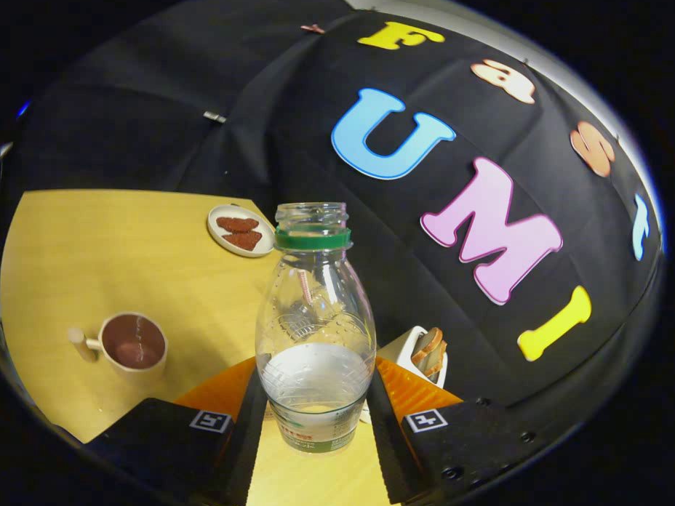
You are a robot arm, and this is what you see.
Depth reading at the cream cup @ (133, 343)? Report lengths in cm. 18.9 cm
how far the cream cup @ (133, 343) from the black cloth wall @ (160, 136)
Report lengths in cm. 95.2 cm
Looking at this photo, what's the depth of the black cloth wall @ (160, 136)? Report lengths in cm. 65.5 cm
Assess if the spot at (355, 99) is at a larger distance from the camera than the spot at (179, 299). yes
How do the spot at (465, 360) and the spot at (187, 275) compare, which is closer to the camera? the spot at (187, 275)
